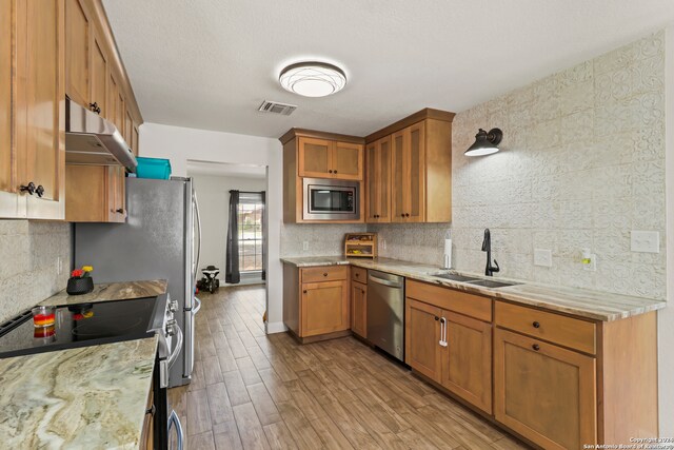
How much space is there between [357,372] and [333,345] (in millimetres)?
714

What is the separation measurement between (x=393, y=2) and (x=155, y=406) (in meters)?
2.14

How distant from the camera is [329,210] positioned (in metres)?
3.94

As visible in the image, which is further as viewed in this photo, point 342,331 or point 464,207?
point 342,331

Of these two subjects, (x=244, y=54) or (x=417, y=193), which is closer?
(x=244, y=54)

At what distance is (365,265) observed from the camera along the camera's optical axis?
3.56m

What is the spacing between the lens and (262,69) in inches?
89.3

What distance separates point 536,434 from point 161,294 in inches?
94.3

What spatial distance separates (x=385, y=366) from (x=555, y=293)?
165cm

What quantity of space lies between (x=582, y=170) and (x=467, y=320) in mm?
1261

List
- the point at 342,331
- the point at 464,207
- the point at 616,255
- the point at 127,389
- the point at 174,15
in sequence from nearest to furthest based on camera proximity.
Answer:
1. the point at 127,389
2. the point at 174,15
3. the point at 616,255
4. the point at 464,207
5. the point at 342,331

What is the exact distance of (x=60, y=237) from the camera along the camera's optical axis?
219 cm

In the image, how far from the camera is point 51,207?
102 cm

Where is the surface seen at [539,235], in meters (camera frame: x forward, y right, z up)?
(2.44, 1.49, -0.08)

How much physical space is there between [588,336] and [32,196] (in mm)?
2289

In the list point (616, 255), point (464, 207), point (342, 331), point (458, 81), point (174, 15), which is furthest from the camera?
point (342, 331)

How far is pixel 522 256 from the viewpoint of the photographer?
2.56 m

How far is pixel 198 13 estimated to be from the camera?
5.53ft

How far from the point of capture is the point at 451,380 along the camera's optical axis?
2492 millimetres

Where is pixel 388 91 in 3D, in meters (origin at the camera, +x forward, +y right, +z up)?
(2.66, 0.41, 1.07)

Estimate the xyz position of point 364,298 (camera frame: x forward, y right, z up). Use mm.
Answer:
(3586, 301, -795)

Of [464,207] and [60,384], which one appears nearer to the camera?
[60,384]

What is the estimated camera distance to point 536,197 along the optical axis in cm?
247
